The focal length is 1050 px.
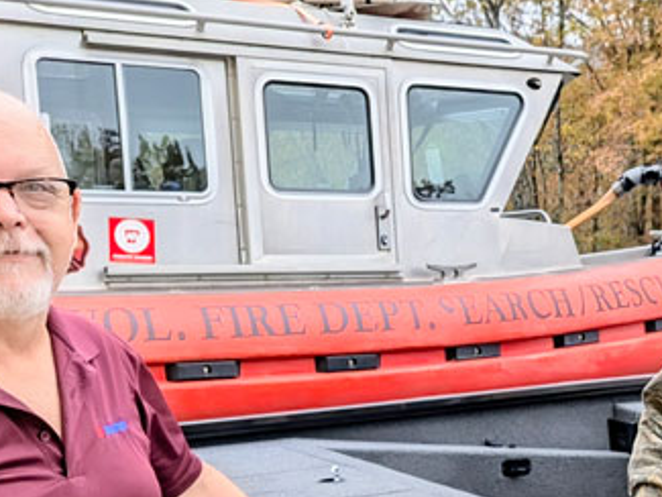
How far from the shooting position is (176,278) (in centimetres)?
467

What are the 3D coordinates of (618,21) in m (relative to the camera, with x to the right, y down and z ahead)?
(4.68, -3.73, 16.71)

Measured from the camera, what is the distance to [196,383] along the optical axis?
14.1ft

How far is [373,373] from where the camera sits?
451 centimetres

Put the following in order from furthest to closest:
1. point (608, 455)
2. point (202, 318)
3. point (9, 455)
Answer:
point (202, 318) > point (608, 455) > point (9, 455)

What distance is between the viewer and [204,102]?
4724mm

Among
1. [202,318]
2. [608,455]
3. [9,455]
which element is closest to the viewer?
[9,455]

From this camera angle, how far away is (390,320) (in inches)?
179

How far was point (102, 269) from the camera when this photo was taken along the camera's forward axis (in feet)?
15.0

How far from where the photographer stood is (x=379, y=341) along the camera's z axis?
4511 millimetres

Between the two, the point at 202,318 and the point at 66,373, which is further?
the point at 202,318

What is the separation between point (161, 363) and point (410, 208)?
4.64ft

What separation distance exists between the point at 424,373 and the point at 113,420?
3.11 metres

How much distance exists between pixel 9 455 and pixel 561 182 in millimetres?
18530

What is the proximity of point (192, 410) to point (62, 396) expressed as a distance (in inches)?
111

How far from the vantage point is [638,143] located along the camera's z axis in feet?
50.7

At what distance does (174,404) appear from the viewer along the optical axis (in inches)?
167

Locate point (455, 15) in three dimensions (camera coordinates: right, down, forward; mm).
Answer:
(2163, -4058, 18185)

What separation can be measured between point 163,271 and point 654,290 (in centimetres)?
232

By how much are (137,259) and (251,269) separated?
47 centimetres

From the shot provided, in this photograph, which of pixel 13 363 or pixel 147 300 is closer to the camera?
pixel 13 363

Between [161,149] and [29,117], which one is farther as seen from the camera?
[161,149]

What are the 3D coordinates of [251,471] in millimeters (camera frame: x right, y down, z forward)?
(-246, 717, 3462)
